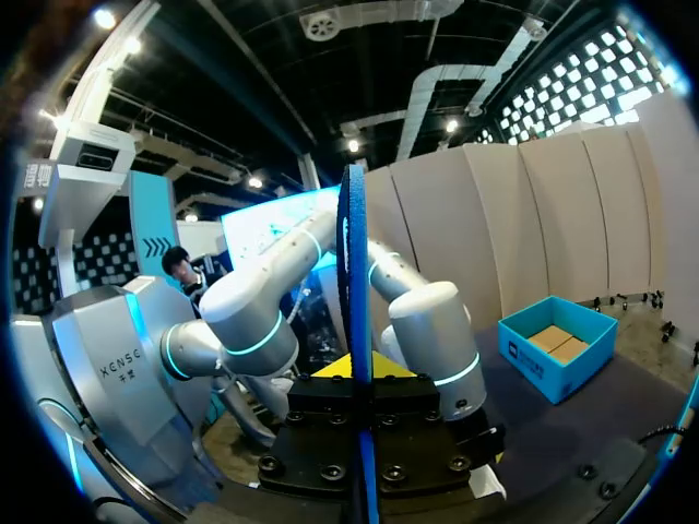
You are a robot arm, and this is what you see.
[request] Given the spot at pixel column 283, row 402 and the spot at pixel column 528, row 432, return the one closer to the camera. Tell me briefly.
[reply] the spot at pixel column 528, row 432
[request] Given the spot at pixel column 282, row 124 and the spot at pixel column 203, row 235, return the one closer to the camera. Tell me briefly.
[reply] the spot at pixel column 203, row 235
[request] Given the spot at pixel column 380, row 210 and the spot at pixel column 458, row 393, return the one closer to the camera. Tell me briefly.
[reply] the spot at pixel column 458, row 393
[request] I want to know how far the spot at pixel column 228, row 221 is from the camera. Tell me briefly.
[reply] Close to 1.5 metres.
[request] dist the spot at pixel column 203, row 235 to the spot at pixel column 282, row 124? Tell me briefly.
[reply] 3.5 metres or so.
